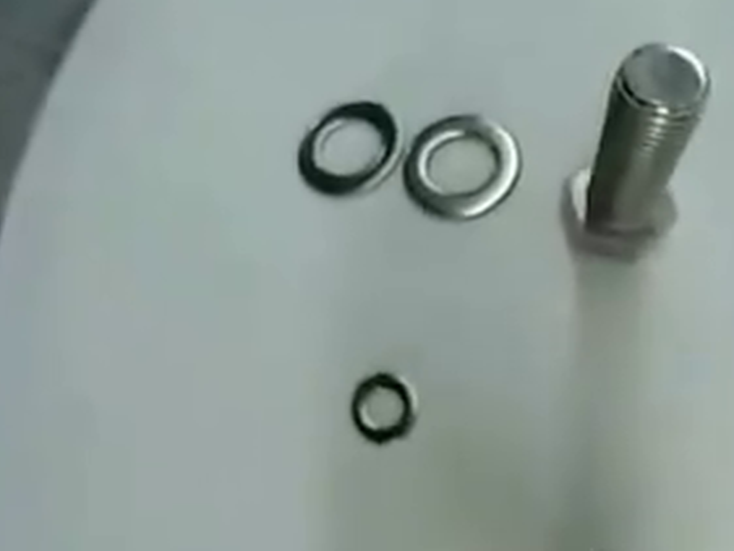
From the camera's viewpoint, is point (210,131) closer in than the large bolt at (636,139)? No
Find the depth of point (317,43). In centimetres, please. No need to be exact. Estimated at 20 centimetres.
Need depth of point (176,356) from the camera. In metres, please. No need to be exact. It's roughly 0.18 metres from the lens.
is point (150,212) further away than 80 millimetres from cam Yes
